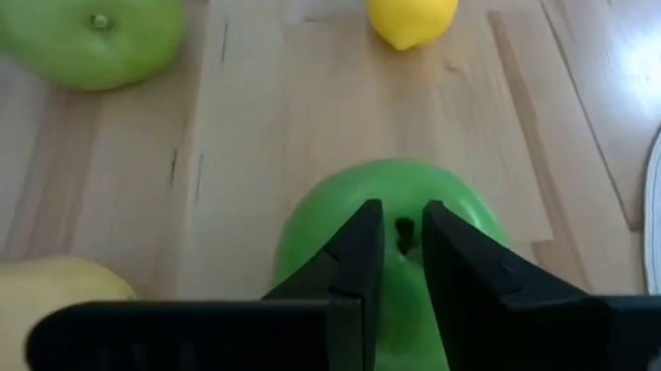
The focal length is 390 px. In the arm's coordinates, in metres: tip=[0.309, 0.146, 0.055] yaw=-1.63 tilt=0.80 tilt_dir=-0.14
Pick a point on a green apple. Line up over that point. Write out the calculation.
Green apple: pixel (393, 202)
Where the gripper would land: (410, 228)
Gap right in the image ≈ -0.004 m
Gap up in the image ≈ 0.008 m
Image right, in the arm's axes = (cos(yaw), sin(yaw)) = (cos(-1.63), sin(-1.63)) = (-0.059, -0.998)
Image up, in the arm's axes = (-sin(yaw), cos(yaw)) = (0.998, -0.059)
Move = gap right × image right + gap up × image up = -0.004 × (-0.059, -0.998) + 0.008 × (0.998, -0.059) = (0.008, 0.004) m
Target = tip + move = (0.309, 0.146) + (0.008, 0.004) = (0.317, 0.150) m
Distance to move = √(0.008² + 0.004²) = 0.009 m
Lined up to begin with (within 0.02 m)? 0.009 < 0.02, so yes
